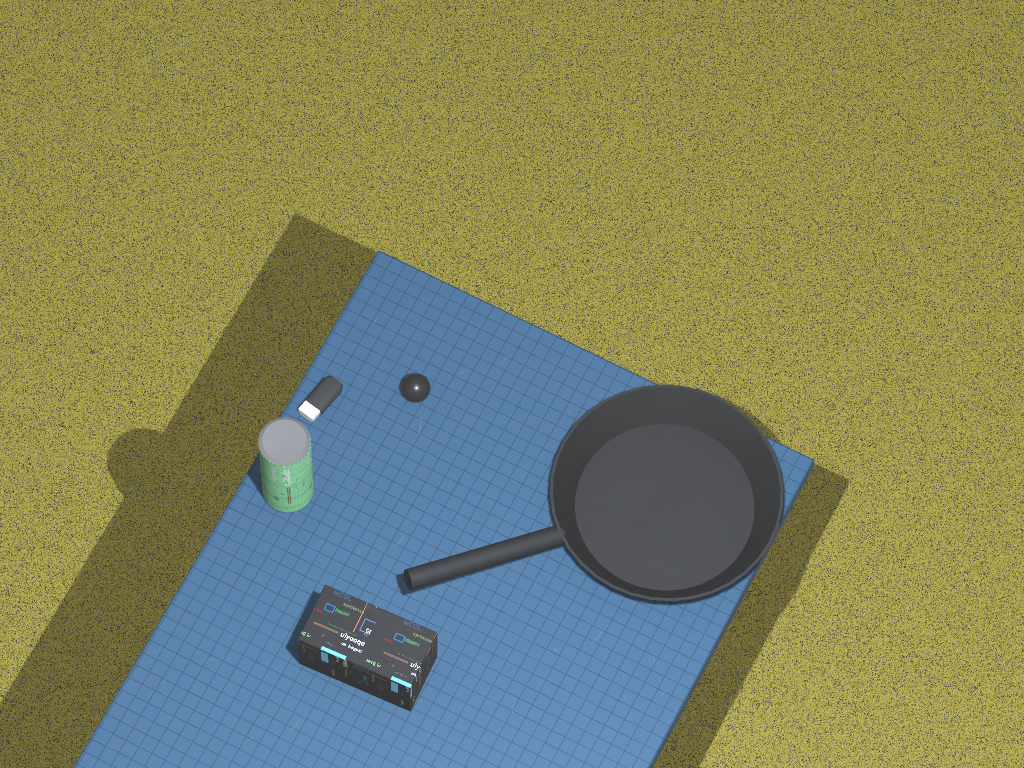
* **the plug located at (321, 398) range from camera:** 4.68 m
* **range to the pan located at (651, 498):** 4.66 m
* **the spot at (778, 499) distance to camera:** 4.62 m
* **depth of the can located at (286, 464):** 4.53 m
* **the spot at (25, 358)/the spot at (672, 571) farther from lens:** the spot at (25, 358)
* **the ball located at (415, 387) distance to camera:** 4.67 m
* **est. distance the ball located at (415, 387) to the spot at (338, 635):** 0.30 m
